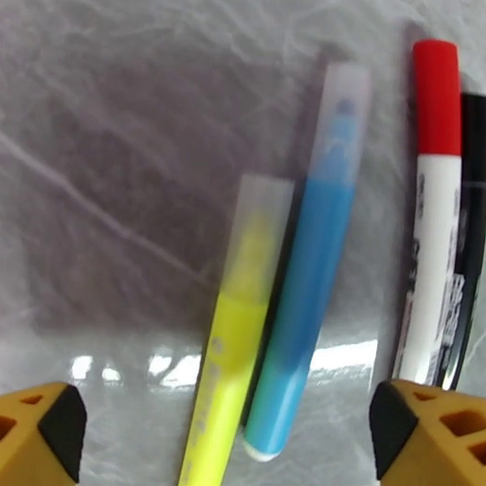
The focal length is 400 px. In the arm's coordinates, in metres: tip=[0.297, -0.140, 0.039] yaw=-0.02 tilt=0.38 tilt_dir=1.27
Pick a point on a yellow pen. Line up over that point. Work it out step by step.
Yellow pen: at (238, 337)
Where the gripper would land: (229, 361)
Error right in the image ≈ 0.002 m
Error up in the image ≈ 0.008 m
Image right, in the arm's axes = (cos(yaw), sin(yaw)) = (cos(-0.02), sin(-0.02)) = (1.000, -0.020)
Image up, in the arm's axes = (-sin(yaw), cos(yaw)) = (0.020, 1.000)
Move = error right × image right + error up × image up = 0.002 × (1.000, -0.020) + 0.008 × (0.020, 1.000) = (0.002, 0.008) m
Goal = tip + move = (0.297, -0.140) + (0.002, 0.008) = (0.299, -0.132) m
Length of the move = √(0.002² + 0.008²) = 0.008 m
Lined up before the move (within 0.02 m)? 0.008 < 0.02, so yes
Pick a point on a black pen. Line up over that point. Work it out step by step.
Black pen: at (473, 215)
Where the gripper would land: (229, 361)
Error right in the image ≈ 0.082 m
Error up in the image ≈ 0.044 m
Image right, in the arm's axes = (cos(yaw), sin(yaw)) = (cos(-0.02), sin(-0.02)) = (1.000, -0.020)
Image up, in the arm's axes = (-sin(yaw), cos(yaw)) = (0.020, 1.000)
Move = error right × image right + error up × image up = 0.082 × (1.000, -0.020) + 0.044 × (0.020, 1.000) = (0.083, 0.042) m
Goal = tip + move = (0.297, -0.140) + (0.083, 0.042) = (0.380, -0.098) m
Length of the move = √(0.083² + 0.042²) = 0.093 m
Lined up before the move (within 0.02 m)? 0.093 ≥ 0.02, so no
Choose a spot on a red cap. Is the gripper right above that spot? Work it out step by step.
Red cap: at (435, 98)
Where the gripper would land: (229, 361)
Error right in the image ≈ 0.064 m
Error up in the image ≈ 0.081 m
Image right, in the arm's axes = (cos(yaw), sin(yaw)) = (cos(-0.02), sin(-0.02)) = (1.000, -0.020)
Image up, in the arm's axes = (-sin(yaw), cos(yaw)) = (0.020, 1.000)
Move = error right × image right + error up × image up = 0.064 × (1.000, -0.020) + 0.081 × (0.020, 1.000) = (0.066, 0.080) m
Goal = tip + move = (0.297, -0.140) + (0.066, 0.080) = (0.363, -0.060) m
Length of the move = √(0.066² + 0.080²) = 0.104 m
Lined up (within 0.02 m)? 0.104 ≥ 0.02, so no
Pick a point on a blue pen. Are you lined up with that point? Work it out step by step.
Blue pen: at (315, 254)
Where the gripper would land: (229, 361)
Error right in the image ≈ 0.024 m
Error up in the image ≈ 0.033 m
Image right, in the arm's axes = (cos(yaw), sin(yaw)) = (cos(-0.02), sin(-0.02)) = (1.000, -0.020)
Image up, in the arm's axes = (-sin(yaw), cos(yaw)) = (0.020, 1.000)
Move = error right × image right + error up × image up = 0.024 × (1.000, -0.020) + 0.033 × (0.020, 1.000) = (0.025, 0.033) m
Goal = tip + move = (0.297, -0.140) + (0.025, 0.033) = (0.322, -0.107) m
Length of the move = √(0.025² + 0.033²) = 0.041 m
Lined up (within 0.02 m)? 0.041 ≥ 0.02, so no
